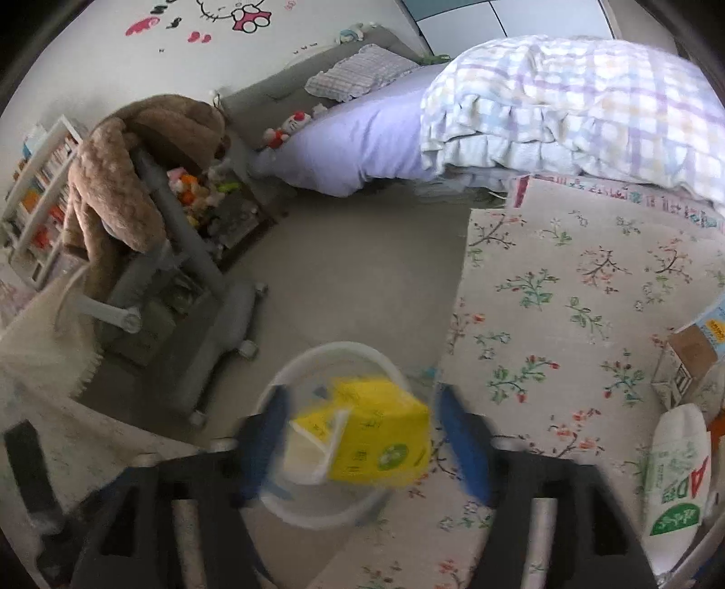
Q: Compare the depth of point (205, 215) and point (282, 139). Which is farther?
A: Looks like point (205, 215).
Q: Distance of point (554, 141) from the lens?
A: It's about 9.4 in away.
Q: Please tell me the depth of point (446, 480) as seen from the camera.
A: Depth: 6.1 in.
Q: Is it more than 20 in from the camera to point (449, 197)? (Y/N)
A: Y.
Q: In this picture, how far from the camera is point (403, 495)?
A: Estimated at 6.3 in.
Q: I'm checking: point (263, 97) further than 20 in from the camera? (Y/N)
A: Y.
